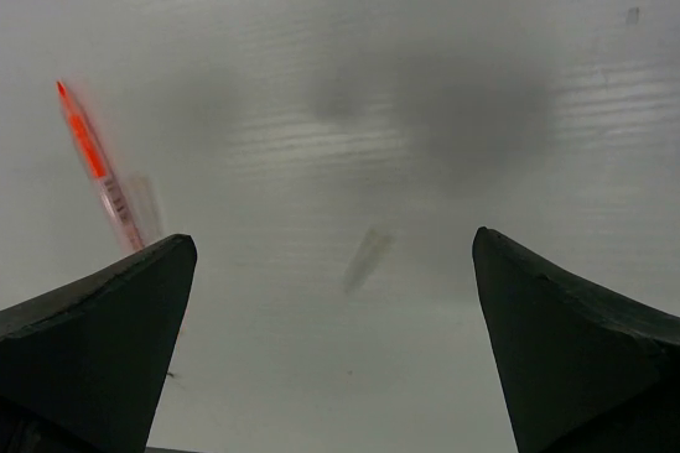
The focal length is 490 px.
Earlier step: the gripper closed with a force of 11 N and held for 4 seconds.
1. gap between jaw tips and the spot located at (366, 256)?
around 6.9 centimeters
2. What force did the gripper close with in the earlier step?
11 N
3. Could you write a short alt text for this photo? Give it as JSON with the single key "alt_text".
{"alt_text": "Two dark gripper fingers above a pale, shiny surface with an orange-red pen on the left"}
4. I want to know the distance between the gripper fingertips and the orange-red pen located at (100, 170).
around 13.7 centimeters
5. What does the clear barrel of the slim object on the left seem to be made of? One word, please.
Plastic
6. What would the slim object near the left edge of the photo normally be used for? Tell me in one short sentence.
It is normally used for writing or marking on paper.
